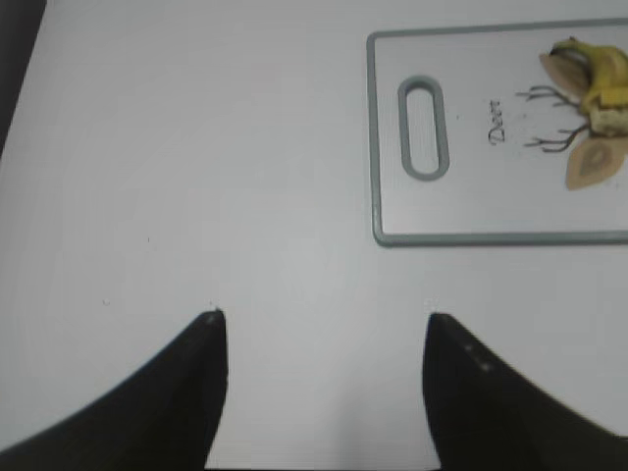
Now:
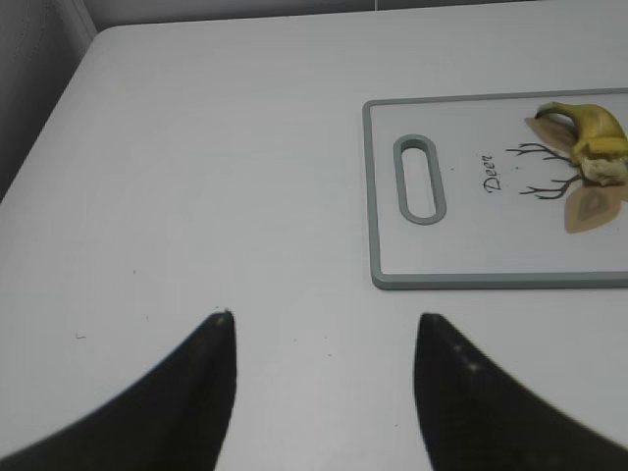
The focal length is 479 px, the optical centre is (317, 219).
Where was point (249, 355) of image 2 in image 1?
[262, 312]
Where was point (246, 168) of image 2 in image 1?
[248, 113]
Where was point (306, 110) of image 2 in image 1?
[308, 40]
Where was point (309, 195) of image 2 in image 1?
[313, 146]
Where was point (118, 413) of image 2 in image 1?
on the gripper
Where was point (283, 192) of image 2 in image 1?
[286, 142]
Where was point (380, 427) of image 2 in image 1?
[378, 377]
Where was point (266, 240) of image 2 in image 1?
[272, 196]
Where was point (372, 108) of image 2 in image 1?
[377, 41]
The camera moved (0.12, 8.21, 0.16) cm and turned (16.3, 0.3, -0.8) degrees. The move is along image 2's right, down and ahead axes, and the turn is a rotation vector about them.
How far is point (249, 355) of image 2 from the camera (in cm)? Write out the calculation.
Same point in image 1: (262, 312)
Lens distortion: small
With the camera's turn undone = (262, 312) rotated by (-16.3, -0.3, 0.8) degrees = (251, 465)
Shift in y = 465 - 355 = 110 px
Pixels from centre = 465 - 219 = 246 px
Depth = (focal length · move down - pixels from centre · move ahead) / shift = (479 · 8.21 - 246 · 0.16) / 110 = (3932.59 - 39.36) / 110 = 3893.23 / 110 = 35.4 cm
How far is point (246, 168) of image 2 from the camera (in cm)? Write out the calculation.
Same point in image 1: (248, 113)
Lens distortion: small
With the camera's turn undone = (248, 113) rotated by (-16.3, -0.3, 0.8) degrees = (247, 250)
Shift in y = 250 - 168 = 82 px
Pixels from centre = 250 - 219 = 31 px
Depth = (focal length · move down - pixels from centre · move ahead) / shift = (479 · 8.21 - 31 · 0.16) / 82 = (3932.59 - 4.96) / 82 = 3927.63 / 82 = 47.9 cm
